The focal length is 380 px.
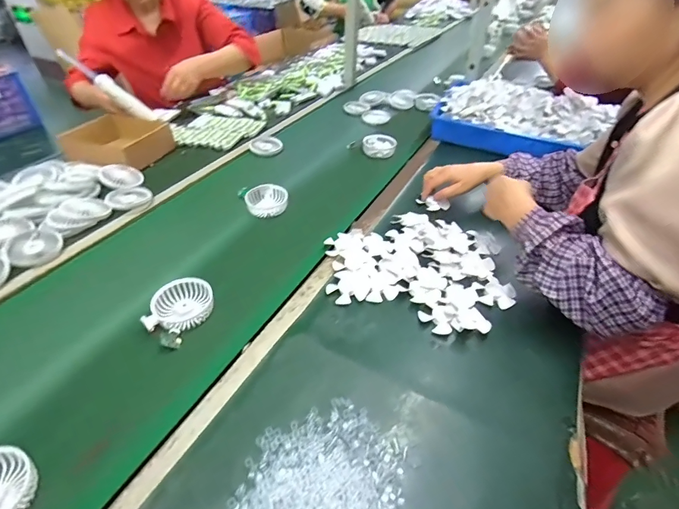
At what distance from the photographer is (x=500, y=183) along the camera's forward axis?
2.067ft

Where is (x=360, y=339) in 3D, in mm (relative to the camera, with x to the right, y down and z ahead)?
(31, 127, 565)

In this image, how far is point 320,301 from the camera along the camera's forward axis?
611 millimetres

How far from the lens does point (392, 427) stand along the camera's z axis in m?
0.463

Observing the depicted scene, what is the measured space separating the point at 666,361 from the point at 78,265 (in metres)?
0.942

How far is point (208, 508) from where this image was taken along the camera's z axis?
0.392 metres

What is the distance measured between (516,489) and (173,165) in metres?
0.929

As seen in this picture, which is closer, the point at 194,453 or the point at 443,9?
the point at 194,453

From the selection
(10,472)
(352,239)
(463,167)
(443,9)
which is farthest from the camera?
(443,9)

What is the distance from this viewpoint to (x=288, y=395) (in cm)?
48.7

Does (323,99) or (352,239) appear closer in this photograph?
(352,239)

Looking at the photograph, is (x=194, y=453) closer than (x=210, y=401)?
Yes

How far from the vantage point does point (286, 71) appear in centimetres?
145.0

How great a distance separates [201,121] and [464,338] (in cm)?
95.3

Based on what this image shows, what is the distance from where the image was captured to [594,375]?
2.025 feet

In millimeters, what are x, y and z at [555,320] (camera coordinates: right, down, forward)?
(341, 104, 597)

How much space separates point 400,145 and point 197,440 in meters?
0.893

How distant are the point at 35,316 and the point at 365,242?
0.542 m

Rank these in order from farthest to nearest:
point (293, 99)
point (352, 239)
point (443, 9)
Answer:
point (443, 9), point (293, 99), point (352, 239)

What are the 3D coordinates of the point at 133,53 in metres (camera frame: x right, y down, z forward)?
(-0.643, -0.627, 1.178)

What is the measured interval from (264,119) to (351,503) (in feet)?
3.416

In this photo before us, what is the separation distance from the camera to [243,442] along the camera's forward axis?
1.440ft

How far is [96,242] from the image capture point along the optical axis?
70.3 centimetres
